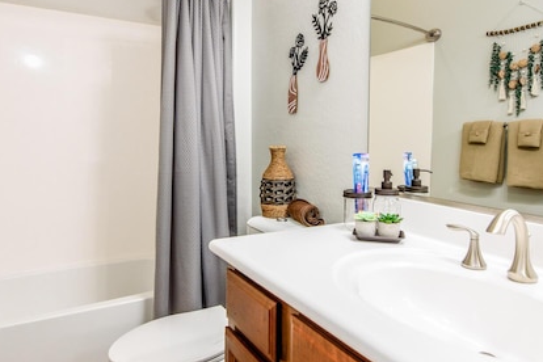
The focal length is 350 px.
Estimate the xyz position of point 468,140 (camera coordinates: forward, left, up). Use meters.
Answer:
(0.97, -0.54, 0.11)

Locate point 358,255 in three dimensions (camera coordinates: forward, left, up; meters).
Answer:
(0.88, -0.21, -0.18)

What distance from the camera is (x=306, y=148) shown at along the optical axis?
60.0 inches

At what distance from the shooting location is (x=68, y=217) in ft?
7.48

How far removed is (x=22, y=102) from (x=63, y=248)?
37.0 inches

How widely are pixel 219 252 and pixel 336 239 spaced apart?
33 cm

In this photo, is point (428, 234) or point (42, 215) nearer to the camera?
point (428, 234)

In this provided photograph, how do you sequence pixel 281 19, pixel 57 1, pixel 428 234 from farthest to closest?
pixel 57 1
pixel 281 19
pixel 428 234

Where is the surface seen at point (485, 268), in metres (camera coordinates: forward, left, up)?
(0.80, -0.47, -0.19)

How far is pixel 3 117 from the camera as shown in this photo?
2062 mm

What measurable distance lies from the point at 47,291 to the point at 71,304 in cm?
16

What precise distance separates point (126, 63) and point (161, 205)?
1.29 metres

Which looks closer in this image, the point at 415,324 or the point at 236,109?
the point at 415,324

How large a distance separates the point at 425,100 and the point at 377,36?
29 centimetres

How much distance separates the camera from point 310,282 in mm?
704

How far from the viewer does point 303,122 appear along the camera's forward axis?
1.53m

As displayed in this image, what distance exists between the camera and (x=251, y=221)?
1.61 metres

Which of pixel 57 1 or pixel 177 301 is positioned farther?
pixel 57 1

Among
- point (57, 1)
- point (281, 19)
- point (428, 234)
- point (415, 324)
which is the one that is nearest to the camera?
point (415, 324)

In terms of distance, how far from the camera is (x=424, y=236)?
1059 mm

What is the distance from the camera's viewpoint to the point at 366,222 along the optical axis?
1.01m

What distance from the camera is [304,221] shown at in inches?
54.2

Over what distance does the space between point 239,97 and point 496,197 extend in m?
1.31
